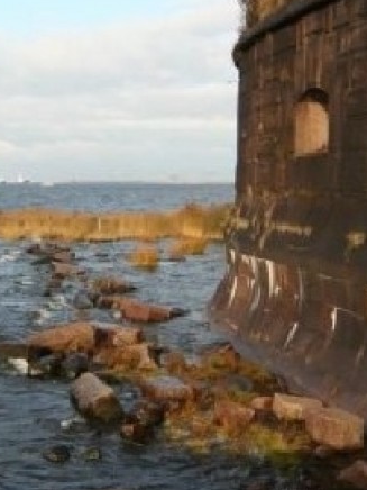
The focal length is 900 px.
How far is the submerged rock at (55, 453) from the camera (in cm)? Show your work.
Edges: (42, 453), (71, 453)
Physical size ≈ 31.4 cm
Size in pixels = 71 - 42 = 29 px
Distance from the camera = focal length * physical size / size in pixels = 900 * 31.4 / 29 = 974.5 cm
